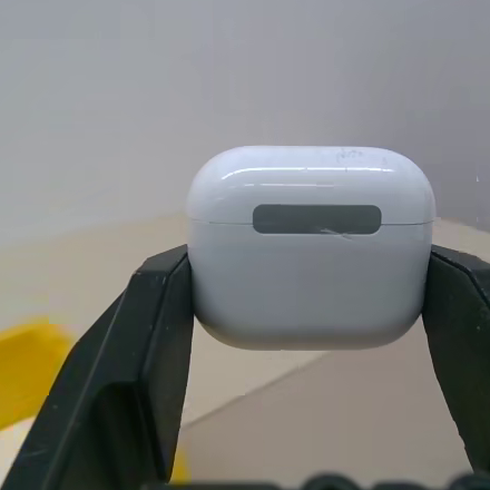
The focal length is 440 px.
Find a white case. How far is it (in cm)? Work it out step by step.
Pixel: (301, 267)
Endpoints: (188, 247), (429, 247)
Size in pixels = 429 - 188 = 241 px
Actual size: about 4.7 cm
Distance = focal length * actual size / size in pixels = 440 * 4.7 / 241 = 8.6 cm
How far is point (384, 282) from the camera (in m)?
0.086
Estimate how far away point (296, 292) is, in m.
0.086
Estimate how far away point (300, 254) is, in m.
0.084
